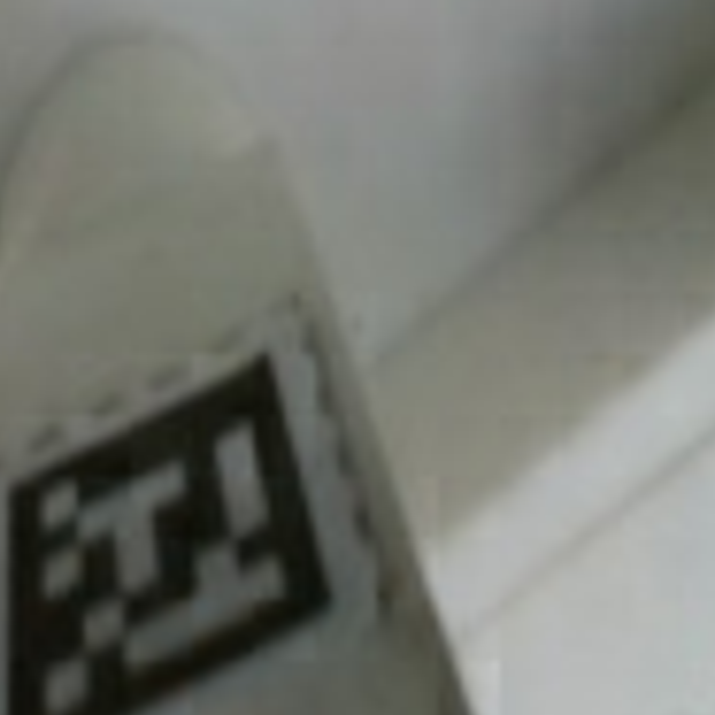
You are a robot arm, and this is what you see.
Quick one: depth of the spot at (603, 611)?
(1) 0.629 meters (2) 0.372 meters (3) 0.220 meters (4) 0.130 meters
(4)

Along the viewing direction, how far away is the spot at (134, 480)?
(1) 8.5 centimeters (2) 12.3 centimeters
(1)

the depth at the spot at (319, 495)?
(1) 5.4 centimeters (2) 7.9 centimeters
(2)

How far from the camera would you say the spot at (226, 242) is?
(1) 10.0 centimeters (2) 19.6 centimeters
(1)

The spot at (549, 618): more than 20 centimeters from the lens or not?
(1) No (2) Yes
(1)

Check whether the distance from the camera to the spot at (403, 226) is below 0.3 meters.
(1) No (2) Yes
(2)

